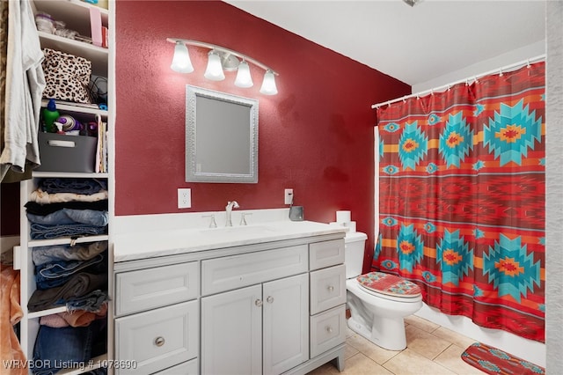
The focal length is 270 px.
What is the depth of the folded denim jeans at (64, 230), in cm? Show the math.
Endpoints: (30, 231), (107, 231)
Real span ≈ 31.1 cm
Span in pixels = 107 - 30 = 77 px
Depth = focal length × real span / span in pixels = 270 × 31.1 / 77 = 109.1 cm
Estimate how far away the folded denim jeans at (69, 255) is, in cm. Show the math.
Endpoints: (32, 257), (107, 248)
Real span ≈ 31.5 cm
Span in pixels = √((107 - 32)² + (257 - 248)²) = 76 px
Depth = focal length × real span / span in pixels = 270 × 31.5 / 76 = 111.9 cm
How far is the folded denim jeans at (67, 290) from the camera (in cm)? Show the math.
Endpoints: (27, 306), (107, 275)
Real span ≈ 34.8 cm
Span in pixels = √((107 - 27)² + (306 - 275)²) = 86 px
Depth = focal length × real span / span in pixels = 270 × 34.8 / 86 = 109.3 cm
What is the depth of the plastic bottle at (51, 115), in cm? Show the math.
Endpoints: (51, 98), (51, 132)
Real span ≈ 13.5 cm
Span in pixels = 132 - 98 = 34 px
Depth = focal length × real span / span in pixels = 270 × 13.5 / 34 = 107.2 cm
